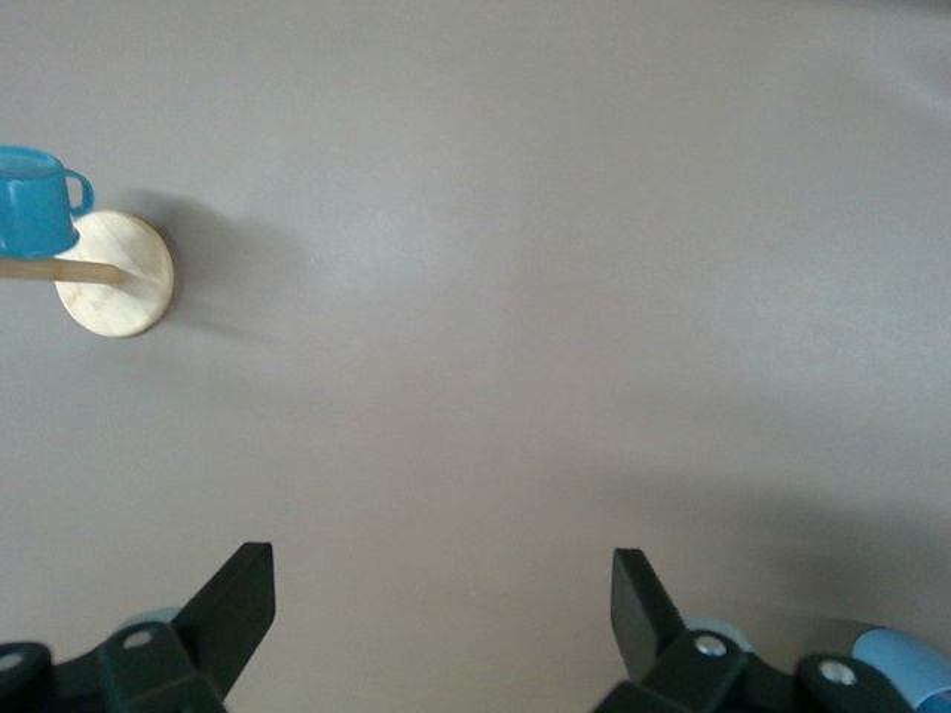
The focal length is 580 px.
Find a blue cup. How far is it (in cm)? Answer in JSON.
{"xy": [37, 214], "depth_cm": 46.6}
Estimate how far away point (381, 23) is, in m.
0.549
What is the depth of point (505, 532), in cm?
57.8
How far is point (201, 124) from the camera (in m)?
0.580
